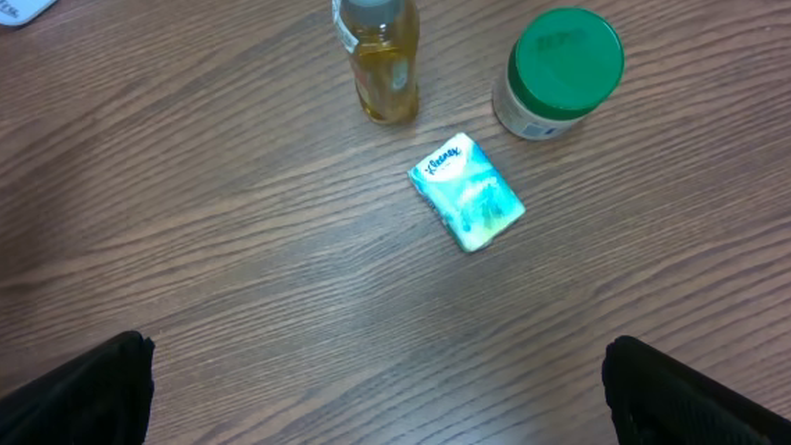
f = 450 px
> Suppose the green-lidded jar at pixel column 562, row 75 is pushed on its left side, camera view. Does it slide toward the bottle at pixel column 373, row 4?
No.
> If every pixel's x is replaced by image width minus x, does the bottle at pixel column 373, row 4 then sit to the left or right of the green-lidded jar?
Right.
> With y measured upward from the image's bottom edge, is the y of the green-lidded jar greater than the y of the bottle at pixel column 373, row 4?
No.
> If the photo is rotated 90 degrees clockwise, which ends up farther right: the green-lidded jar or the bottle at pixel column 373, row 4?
The bottle.
